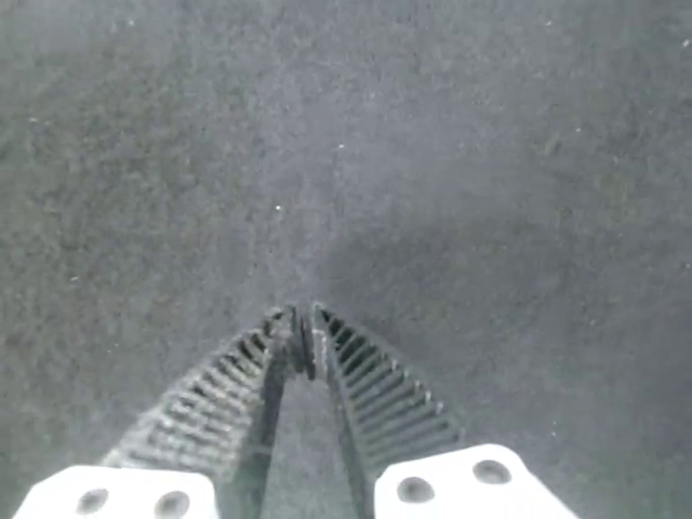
Would you say point (458, 104) sits under 18 centimeters away from the camera? Return a boolean.
=> True
Of point (136, 27) and point (489, 465), is the latter farther from the camera? Return a boolean.
=> False
How far off is point (207, 305) from whoever took this picture?
=> 14.1 centimeters
depth of point (634, 129)
=> 13.4 centimeters
